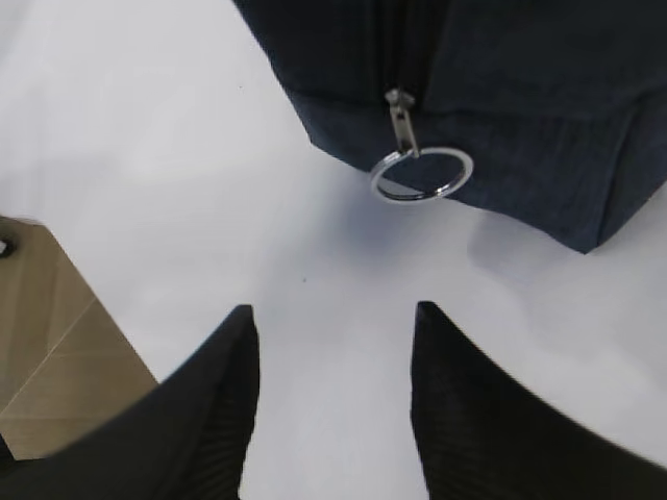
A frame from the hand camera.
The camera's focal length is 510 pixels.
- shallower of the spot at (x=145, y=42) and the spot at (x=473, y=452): The spot at (x=473, y=452)
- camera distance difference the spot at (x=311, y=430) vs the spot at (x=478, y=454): 0.154m
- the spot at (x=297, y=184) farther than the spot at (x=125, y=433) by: 0.196m
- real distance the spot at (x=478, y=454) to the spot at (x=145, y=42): 0.350m
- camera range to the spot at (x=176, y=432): 0.070m
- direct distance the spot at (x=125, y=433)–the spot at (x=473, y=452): 0.048m
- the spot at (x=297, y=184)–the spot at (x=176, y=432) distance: 0.202m
